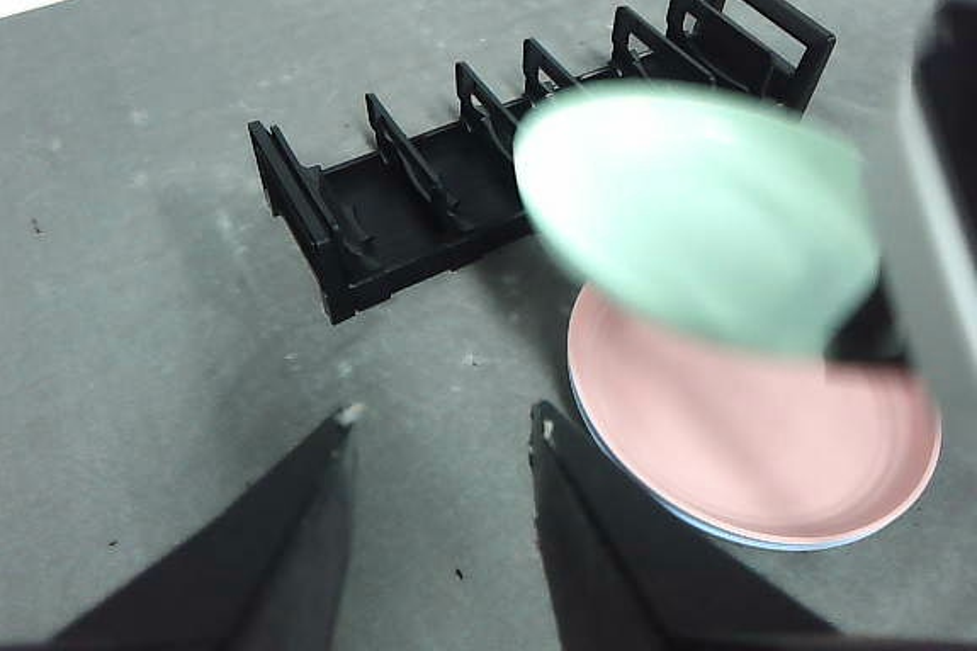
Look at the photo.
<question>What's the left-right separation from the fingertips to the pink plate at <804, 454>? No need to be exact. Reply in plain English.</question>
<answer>It's 20 cm right.</answer>
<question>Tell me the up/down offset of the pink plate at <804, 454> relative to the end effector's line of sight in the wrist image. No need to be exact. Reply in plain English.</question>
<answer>A correction of 19 cm down.</answer>
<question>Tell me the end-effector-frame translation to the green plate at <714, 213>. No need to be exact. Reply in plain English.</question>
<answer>The gripper should go 13 cm right, 4 cm down and 24 cm forward.</answer>
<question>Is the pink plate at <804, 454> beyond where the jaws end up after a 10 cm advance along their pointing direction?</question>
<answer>yes</answer>
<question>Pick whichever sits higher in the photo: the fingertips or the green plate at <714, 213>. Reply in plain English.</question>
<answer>In the photo, the green plate at <714, 213> appears higher than the fingertips.</answer>
